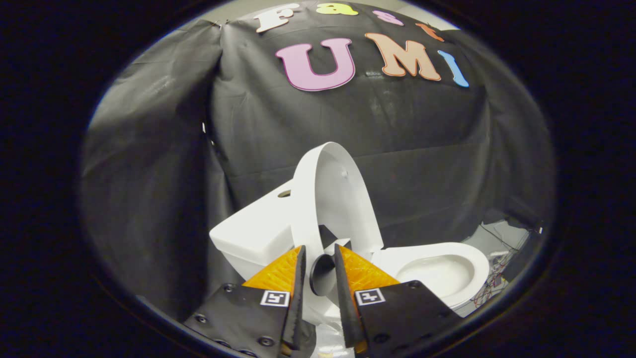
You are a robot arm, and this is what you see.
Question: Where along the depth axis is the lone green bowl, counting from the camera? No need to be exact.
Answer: Not in view

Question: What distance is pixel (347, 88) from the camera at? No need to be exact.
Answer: 505 mm

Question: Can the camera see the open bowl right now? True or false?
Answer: True

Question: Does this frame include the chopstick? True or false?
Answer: False

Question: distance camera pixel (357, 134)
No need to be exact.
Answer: 576 mm

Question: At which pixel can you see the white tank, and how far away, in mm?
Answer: (253, 231), 187 mm

